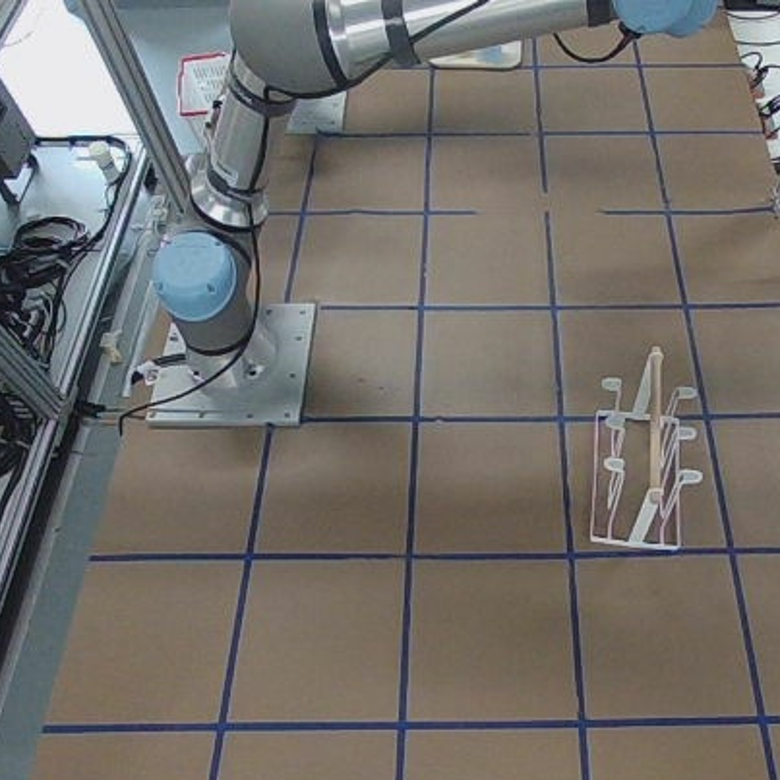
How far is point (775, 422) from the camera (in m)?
1.168
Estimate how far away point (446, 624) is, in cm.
101.1
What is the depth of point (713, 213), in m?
1.409
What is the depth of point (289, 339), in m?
1.241
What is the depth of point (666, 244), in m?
1.372
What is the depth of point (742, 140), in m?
1.517
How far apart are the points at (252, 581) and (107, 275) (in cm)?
164.2
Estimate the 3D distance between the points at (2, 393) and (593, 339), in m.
1.630
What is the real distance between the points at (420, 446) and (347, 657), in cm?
34.8
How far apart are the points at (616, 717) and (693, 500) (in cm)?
35.1
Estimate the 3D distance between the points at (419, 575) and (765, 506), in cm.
53.9
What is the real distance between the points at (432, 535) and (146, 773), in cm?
48.5
